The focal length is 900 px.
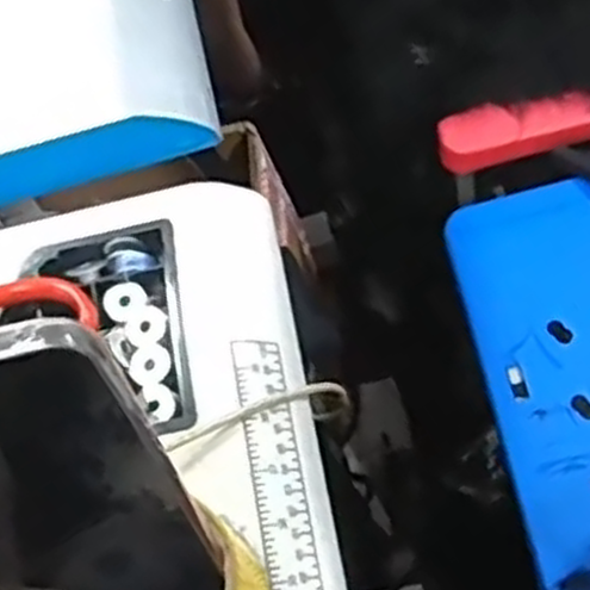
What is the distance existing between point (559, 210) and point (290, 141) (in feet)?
1.760

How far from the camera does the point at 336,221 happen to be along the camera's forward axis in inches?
49.31

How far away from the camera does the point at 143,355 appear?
1.434 feet

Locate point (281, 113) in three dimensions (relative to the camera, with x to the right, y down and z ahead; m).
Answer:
(-0.014, -0.229, 1.208)

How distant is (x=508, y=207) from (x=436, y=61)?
15.8 cm

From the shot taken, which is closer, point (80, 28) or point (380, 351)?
point (80, 28)

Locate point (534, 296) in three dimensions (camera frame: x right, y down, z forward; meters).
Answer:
(0.193, 0.001, 0.718)

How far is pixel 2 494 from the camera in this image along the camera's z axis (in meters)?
0.444

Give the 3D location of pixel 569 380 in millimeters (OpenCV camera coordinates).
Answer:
(214, 67, 687)

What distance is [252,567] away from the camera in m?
0.374

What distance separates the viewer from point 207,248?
0.461 m

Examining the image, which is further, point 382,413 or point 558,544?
point 382,413

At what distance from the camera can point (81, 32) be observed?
1.737ft

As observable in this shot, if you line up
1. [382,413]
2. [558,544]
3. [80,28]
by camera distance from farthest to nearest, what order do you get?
[382,413], [558,544], [80,28]

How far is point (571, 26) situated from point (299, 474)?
0.563 metres

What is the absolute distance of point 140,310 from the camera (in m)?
0.450

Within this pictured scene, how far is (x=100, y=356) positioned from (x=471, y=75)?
2.133ft

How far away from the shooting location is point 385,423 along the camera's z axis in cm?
116.1

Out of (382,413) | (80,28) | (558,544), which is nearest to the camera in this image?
(80,28)

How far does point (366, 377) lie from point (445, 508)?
0.205 metres

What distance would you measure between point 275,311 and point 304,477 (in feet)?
0.289

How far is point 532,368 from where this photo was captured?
0.693 meters
